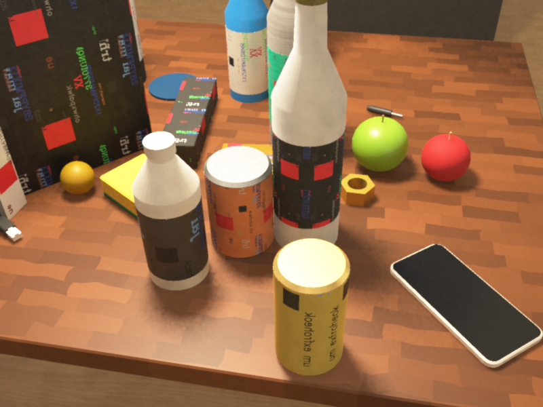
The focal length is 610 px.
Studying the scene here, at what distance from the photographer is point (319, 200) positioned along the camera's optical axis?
2.143ft

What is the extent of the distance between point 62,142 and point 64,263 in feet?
0.576

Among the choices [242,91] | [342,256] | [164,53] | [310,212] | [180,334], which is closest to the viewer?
[342,256]

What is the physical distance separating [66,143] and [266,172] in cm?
30.3

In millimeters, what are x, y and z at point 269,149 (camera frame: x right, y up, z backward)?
(-2, 72, -820)

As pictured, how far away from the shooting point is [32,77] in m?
0.721

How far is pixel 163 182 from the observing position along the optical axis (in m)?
0.584

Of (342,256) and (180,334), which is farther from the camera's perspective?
(180,334)

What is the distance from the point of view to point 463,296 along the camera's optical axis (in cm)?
64.0

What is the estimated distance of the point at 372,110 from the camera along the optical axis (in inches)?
36.64

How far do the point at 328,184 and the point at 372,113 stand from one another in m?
0.328

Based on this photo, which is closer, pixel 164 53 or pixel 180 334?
pixel 180 334

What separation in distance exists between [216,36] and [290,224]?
1.964 feet

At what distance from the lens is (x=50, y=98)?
2.454 ft

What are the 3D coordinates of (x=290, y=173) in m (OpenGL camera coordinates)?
(0.019, 0.031, -0.635)

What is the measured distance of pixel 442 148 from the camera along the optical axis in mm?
769

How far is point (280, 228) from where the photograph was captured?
697 mm

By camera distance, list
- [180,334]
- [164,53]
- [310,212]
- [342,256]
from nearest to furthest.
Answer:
[342,256]
[180,334]
[310,212]
[164,53]

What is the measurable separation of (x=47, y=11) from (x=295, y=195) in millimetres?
351

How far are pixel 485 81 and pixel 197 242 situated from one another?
24.23 inches

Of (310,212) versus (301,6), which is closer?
(301,6)

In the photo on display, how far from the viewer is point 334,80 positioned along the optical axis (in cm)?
58.5

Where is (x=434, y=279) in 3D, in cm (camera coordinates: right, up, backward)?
(17.5, -8.1, -65.9)
